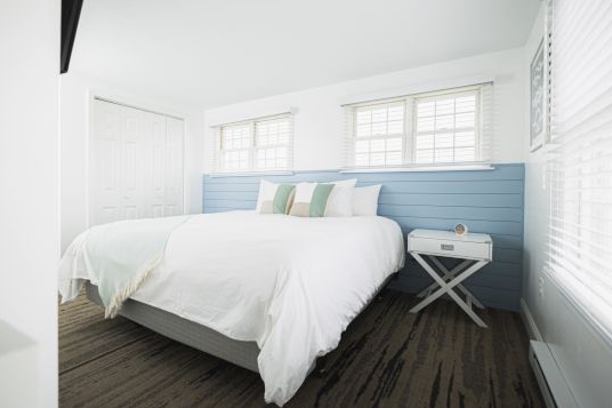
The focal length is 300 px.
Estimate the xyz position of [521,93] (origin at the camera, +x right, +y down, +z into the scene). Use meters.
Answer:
(1.88, -0.98, 2.67)

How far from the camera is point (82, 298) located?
106 inches

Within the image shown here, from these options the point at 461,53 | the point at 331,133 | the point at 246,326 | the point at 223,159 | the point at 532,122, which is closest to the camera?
the point at 246,326

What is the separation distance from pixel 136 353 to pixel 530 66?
358 cm

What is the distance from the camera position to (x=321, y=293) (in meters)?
1.45

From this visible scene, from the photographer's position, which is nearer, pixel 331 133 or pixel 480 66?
pixel 480 66

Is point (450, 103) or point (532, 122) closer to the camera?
point (532, 122)

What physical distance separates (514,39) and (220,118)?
3687 millimetres

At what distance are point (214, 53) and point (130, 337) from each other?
250cm

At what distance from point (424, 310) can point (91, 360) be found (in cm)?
244

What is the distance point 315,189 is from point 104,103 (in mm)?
2818

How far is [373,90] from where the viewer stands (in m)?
3.30

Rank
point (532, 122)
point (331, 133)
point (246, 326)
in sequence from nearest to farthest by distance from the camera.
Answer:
point (246, 326) < point (532, 122) < point (331, 133)

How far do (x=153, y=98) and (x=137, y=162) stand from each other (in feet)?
3.03

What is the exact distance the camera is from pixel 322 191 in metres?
3.00

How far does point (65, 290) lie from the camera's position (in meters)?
2.14

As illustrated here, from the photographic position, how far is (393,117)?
3.25 m

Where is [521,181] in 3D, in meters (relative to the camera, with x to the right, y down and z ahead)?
(1.87, -0.20, 2.68)

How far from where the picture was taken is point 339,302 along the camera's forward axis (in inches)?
62.5

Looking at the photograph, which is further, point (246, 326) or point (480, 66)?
point (480, 66)

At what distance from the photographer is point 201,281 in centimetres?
156

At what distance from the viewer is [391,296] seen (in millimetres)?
2986

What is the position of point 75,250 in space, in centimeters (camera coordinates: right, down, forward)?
(-170, 34, 216)
